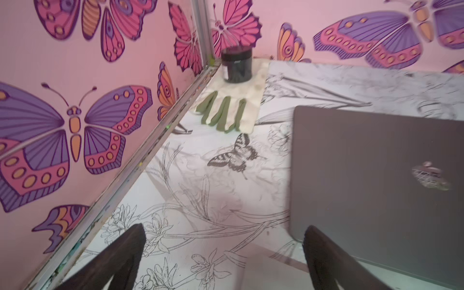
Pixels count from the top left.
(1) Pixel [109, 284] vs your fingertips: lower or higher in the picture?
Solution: Pixel [109, 284] is lower in the picture.
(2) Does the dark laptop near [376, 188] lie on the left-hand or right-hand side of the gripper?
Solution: The dark laptop near [376, 188]? right.
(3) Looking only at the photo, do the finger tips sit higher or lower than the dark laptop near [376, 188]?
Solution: The finger tips are lower in the photo.
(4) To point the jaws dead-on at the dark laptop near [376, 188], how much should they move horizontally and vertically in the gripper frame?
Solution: Move the gripper 180 mm right and 45 mm down.
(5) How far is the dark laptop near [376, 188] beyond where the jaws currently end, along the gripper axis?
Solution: 86 mm along the approach axis.
